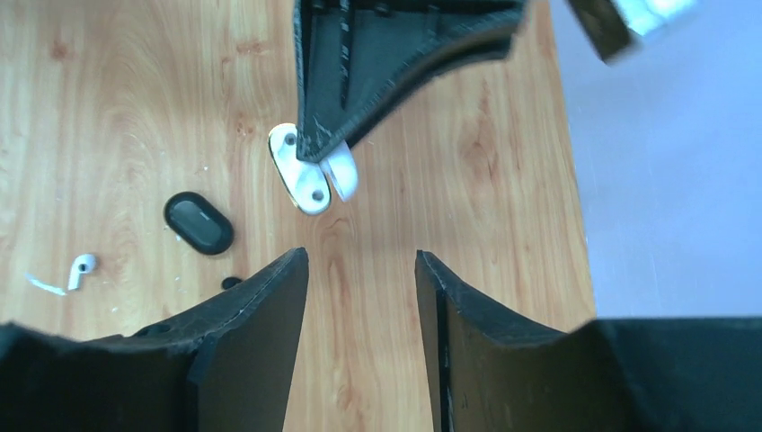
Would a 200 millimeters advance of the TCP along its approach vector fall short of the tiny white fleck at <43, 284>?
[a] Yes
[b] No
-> b
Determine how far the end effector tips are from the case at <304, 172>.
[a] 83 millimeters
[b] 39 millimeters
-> a
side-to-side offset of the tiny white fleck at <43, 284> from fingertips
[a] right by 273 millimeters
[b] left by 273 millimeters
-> b
